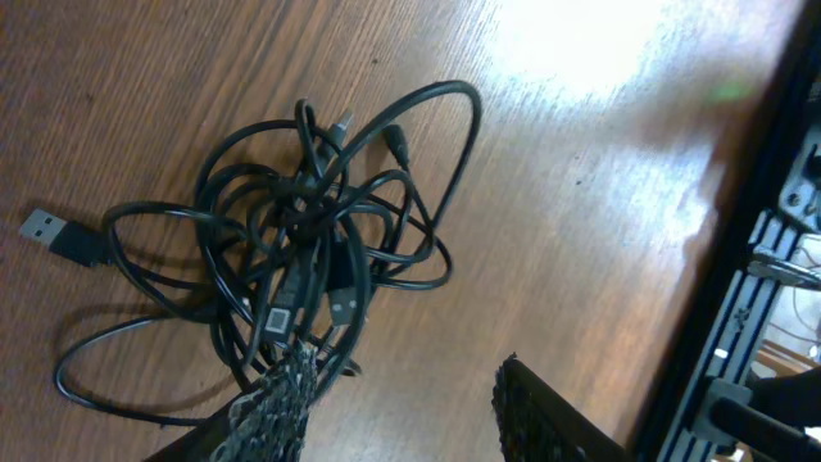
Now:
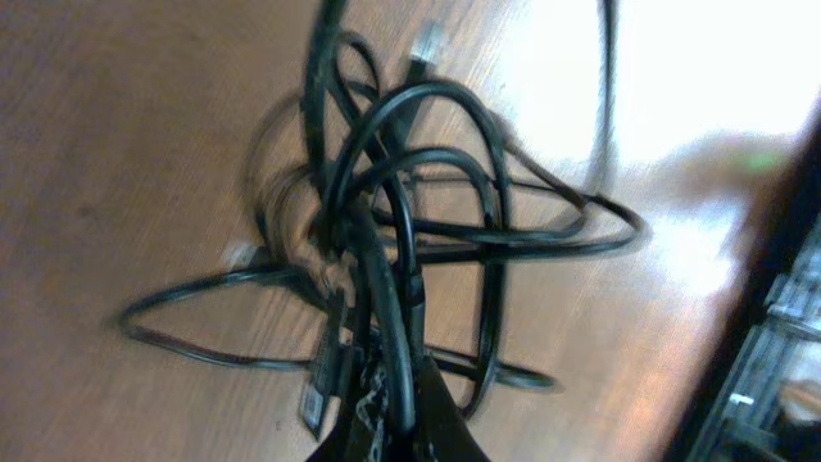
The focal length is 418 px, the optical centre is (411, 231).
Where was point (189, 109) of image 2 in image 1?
out of view
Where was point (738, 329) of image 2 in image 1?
[715, 277]
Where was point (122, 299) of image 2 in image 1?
out of view
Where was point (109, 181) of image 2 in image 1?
out of view
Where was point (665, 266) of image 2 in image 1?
[634, 208]
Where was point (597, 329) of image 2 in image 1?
[561, 285]
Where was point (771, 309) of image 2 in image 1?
[756, 251]
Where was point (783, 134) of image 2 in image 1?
[756, 53]
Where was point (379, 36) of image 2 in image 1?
out of view
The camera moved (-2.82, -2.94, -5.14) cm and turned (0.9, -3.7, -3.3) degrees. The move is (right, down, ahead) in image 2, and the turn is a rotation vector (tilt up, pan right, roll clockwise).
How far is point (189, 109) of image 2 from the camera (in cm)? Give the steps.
Match in image 1: out of view, so can't triangulate
Estimated depth ≈ 22.6 cm
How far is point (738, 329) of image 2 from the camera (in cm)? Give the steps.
Match in image 1: (715, 277)
Lens distortion: small
Without the rotation = (715, 277) rotated by (-0.9, 3.7, 3.3) degrees = (756, 305)
Disparity in y = 305 - 329 = -24 px
Pixels from centre = 305 - 231 = 74 px
Depth = (focal length × move down - pixels from centre × move ahead) / disparity = (418 × (-2.94) - 74 × (-5.14)) / (-24) = (-1228.92 - (-380.36)) / (-24) = -848.56 / (-24) = 35.4 cm
